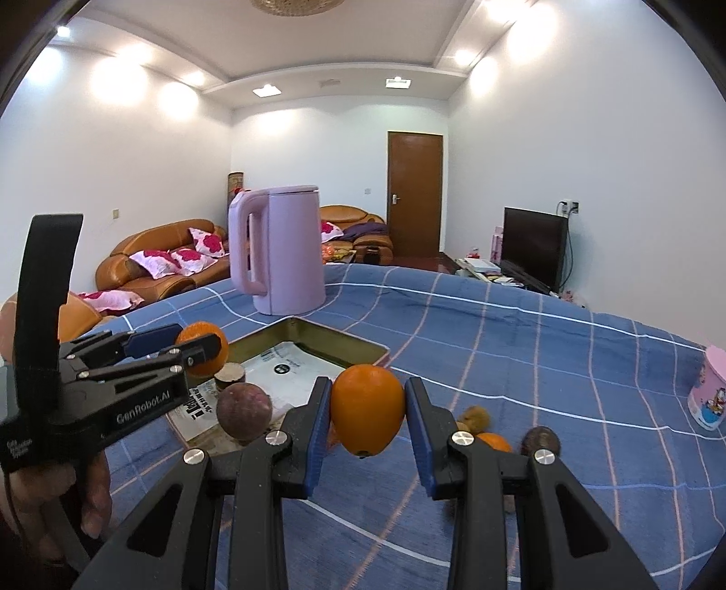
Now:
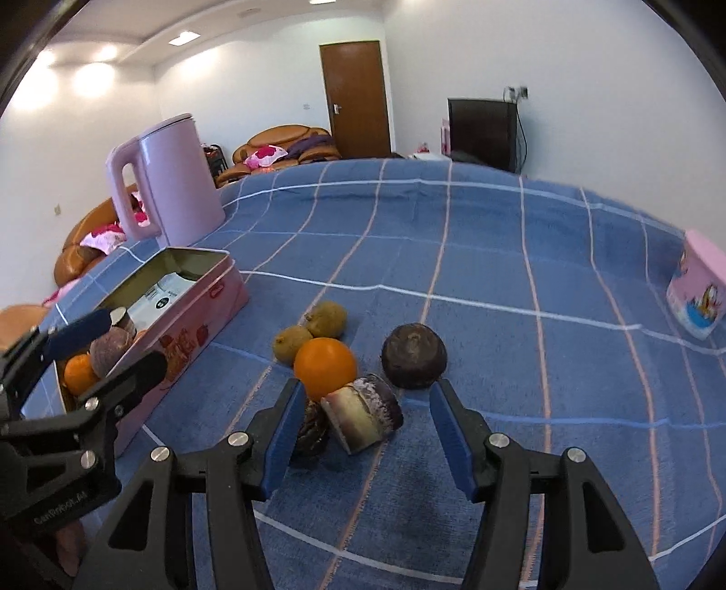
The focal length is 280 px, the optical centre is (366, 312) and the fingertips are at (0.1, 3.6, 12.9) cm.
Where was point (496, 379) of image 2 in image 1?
[583, 463]
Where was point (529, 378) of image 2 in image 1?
[602, 462]
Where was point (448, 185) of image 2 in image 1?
[539, 315]
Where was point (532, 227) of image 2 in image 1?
[596, 354]
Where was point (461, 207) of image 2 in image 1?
[547, 334]
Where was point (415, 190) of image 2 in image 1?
[513, 316]
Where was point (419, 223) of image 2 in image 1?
[516, 345]
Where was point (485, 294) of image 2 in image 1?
[569, 407]
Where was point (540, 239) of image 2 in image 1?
[601, 364]
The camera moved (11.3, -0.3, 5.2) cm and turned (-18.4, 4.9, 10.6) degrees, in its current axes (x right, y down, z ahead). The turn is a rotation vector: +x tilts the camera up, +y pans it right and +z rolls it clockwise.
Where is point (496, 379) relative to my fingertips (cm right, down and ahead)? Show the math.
In image 1: (583, 463)
Lens distortion: too large to triangulate
Depth by eye ≈ 15.3 cm
Right of the camera ≈ 7.9 cm
Down from the camera ≈ 4.1 cm
Offset = (right, down, depth) − fingertips = (7.9, 4.1, 15.3) − (0.1, 3.6, 12.9) = (7.8, 0.5, 2.4) cm
Between the fingers? no
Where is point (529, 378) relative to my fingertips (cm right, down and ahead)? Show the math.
In image 1: (602, 462)
Lens distortion: too large to triangulate
Depth by eye ≈ 14.8 cm
Right of the camera ≈ 10.1 cm
Down from the camera ≈ 4.1 cm
Offset = (right, down, depth) − fingertips = (10.1, 4.1, 14.8) − (0.1, 3.6, 12.9) = (10.0, 0.5, 1.9) cm
Between the fingers? no
